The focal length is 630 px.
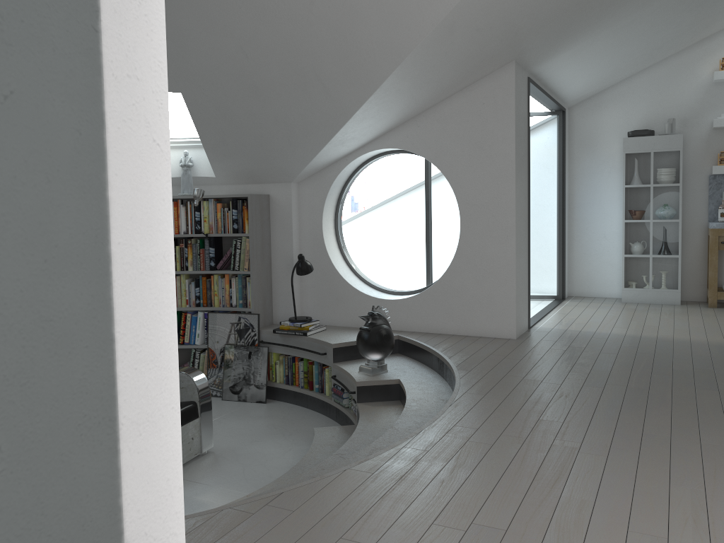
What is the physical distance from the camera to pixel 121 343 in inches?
45.4

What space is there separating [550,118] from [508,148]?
82.5 ft

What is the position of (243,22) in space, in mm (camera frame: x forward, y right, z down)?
(4535, -857, -1662)

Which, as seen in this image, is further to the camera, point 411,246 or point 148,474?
point 411,246

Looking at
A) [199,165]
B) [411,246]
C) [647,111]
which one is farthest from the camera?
[411,246]

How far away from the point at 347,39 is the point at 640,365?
3175mm

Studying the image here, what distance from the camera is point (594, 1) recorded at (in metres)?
4.84

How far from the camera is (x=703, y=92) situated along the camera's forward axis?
7442 millimetres

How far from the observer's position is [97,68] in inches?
43.2

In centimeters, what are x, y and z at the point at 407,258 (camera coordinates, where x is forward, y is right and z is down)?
(2638, 192, 24)

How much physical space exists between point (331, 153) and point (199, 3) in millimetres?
1912

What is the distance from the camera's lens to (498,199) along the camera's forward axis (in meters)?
5.59

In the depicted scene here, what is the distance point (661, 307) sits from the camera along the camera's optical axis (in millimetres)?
7231

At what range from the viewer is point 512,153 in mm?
5507

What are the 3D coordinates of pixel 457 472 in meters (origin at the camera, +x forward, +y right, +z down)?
(2.78, 0.42, 0.98)

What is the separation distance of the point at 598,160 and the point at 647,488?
613cm

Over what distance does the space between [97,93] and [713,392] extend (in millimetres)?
4032

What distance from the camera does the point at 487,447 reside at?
10.1 feet

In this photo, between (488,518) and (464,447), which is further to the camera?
(464,447)

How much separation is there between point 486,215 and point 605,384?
79.1 inches

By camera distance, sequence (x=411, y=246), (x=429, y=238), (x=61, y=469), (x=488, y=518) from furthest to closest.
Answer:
(x=411, y=246) > (x=429, y=238) > (x=488, y=518) > (x=61, y=469)

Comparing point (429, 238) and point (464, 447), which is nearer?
point (464, 447)

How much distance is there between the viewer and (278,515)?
2.41 m
